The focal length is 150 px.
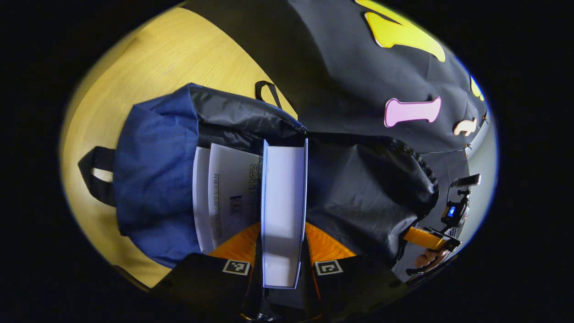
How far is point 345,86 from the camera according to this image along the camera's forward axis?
36.8 centimetres

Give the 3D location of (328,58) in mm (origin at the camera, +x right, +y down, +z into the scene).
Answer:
(110, -309, 285)

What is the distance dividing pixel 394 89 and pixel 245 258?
0.566 metres

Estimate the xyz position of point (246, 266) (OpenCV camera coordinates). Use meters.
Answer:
(-0.023, 0.068, 0.060)

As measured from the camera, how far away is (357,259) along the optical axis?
0.063m

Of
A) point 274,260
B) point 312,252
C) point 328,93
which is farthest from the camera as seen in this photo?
point 328,93

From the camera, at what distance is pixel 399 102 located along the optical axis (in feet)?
1.153

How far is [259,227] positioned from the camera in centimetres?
13.0

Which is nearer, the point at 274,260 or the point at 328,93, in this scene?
the point at 274,260

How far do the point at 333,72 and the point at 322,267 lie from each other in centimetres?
45.3

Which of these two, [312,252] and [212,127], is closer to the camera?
[312,252]

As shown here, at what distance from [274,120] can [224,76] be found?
0.189m

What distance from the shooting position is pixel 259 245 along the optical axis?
0.097 meters

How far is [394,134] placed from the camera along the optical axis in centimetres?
47.8

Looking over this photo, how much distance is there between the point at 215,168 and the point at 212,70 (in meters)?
0.252

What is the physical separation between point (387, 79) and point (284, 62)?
1.036ft

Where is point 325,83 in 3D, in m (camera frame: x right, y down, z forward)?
(0.119, -0.270, 0.379)

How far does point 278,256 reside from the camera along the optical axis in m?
0.109

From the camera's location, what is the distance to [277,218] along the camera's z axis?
0.382 ft

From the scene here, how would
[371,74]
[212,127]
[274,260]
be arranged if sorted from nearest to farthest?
[274,260], [212,127], [371,74]

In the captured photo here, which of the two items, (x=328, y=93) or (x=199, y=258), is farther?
(x=328, y=93)

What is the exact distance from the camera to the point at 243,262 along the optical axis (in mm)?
65

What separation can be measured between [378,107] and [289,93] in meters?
0.324
